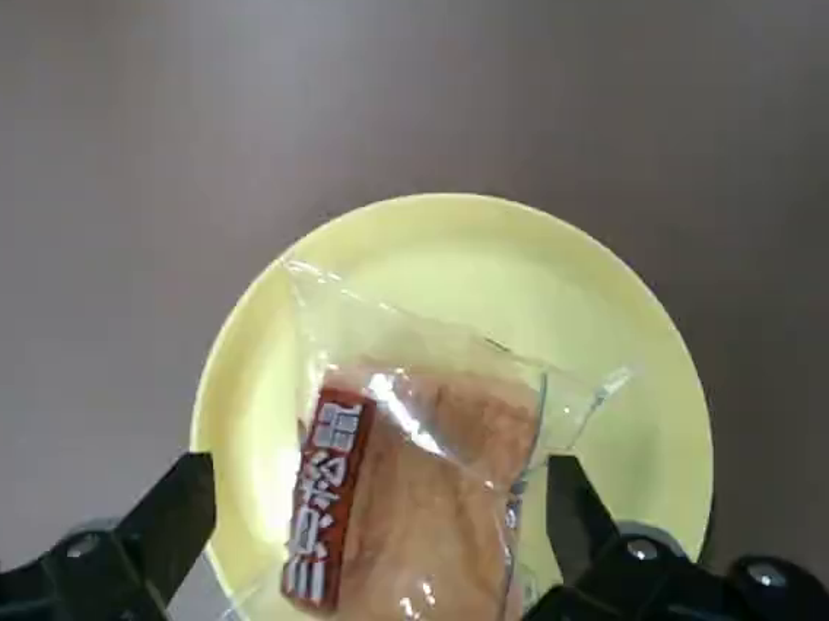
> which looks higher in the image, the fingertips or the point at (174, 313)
The point at (174, 313).
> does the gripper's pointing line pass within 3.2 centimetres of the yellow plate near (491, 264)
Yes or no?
No.
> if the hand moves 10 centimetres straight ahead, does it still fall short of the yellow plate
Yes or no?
No.
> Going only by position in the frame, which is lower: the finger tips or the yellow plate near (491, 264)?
The finger tips.
